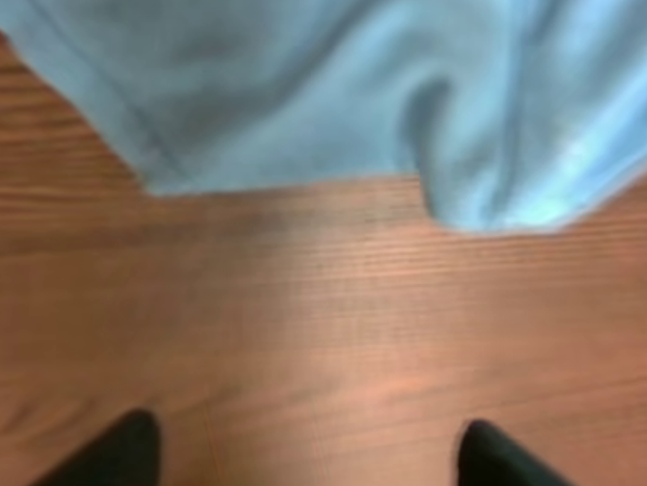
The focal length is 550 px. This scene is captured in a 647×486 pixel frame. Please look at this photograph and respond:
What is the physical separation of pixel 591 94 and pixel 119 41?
0.135 meters

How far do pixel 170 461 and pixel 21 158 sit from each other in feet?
0.573

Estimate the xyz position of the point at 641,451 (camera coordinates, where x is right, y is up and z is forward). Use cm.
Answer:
(16.4, -10.7, 28.5)

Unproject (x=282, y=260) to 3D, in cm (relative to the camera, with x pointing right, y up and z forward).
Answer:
(-1.5, -0.7, 20.7)

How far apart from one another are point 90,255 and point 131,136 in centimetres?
5.4

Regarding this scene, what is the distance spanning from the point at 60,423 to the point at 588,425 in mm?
257

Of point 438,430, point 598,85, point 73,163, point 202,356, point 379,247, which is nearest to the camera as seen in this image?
point 598,85

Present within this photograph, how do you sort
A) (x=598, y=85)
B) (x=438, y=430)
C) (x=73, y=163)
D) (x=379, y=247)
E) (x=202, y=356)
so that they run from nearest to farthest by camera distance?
(x=598, y=85)
(x=73, y=163)
(x=379, y=247)
(x=202, y=356)
(x=438, y=430)

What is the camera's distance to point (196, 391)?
0.819 ft

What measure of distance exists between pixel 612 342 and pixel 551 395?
1.52 inches

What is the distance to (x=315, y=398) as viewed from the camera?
255 mm

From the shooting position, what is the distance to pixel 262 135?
0.177 metres

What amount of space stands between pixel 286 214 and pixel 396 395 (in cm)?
11.0

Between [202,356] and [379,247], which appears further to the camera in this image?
[202,356]

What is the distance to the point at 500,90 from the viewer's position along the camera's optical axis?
0.509 ft

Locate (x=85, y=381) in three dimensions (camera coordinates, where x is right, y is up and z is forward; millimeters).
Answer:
(-107, -62, 244)

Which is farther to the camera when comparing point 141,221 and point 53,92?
point 141,221

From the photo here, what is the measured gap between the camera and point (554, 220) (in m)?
0.181

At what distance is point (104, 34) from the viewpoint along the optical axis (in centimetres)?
15.7

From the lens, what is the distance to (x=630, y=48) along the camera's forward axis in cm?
14.5

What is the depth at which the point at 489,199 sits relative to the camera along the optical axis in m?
0.175

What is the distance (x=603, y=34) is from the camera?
0.144 m
